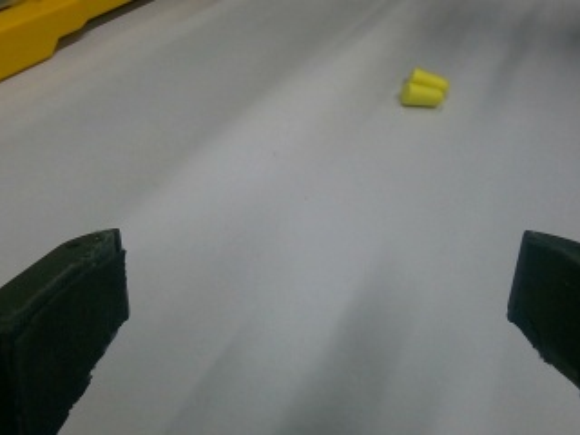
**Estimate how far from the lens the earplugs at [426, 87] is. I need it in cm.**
22.9 cm

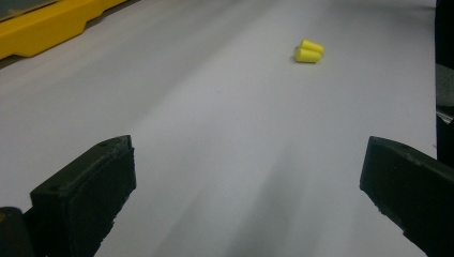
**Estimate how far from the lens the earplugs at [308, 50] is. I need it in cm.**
22.2 cm

